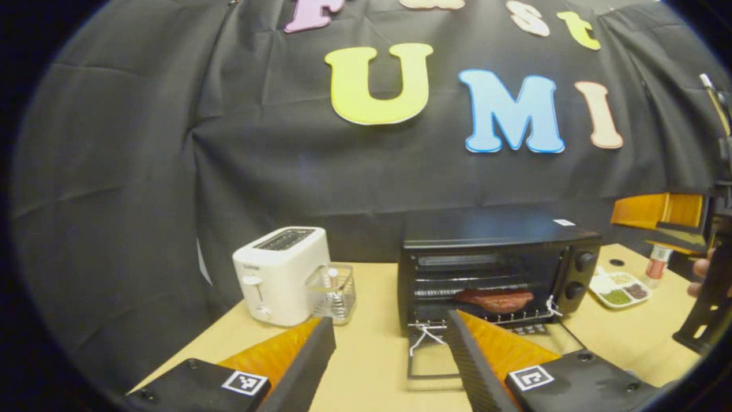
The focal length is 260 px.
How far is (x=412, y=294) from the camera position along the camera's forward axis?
1.299 feet

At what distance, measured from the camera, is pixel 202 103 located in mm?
705

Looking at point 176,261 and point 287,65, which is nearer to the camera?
point 176,261

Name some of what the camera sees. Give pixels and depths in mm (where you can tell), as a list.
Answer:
- toaster (280, 273): 425 mm
- electric oven (496, 269)

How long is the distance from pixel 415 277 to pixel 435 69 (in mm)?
711

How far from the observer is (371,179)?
759 mm

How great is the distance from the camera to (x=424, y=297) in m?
0.456

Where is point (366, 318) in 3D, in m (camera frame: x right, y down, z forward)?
(-0.002, 0.269, 0.485)

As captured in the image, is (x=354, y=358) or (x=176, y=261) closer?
(x=354, y=358)

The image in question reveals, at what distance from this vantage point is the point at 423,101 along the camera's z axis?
699mm

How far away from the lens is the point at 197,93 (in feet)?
2.221

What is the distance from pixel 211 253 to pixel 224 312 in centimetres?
28.9

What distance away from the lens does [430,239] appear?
38.5 cm

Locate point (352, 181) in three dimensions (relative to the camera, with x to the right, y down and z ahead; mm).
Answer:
(-41, -83, 766)

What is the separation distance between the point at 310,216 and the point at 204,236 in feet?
1.430

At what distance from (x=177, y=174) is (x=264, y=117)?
14.10 inches

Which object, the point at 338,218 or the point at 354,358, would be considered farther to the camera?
the point at 338,218

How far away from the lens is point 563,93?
1.983 ft
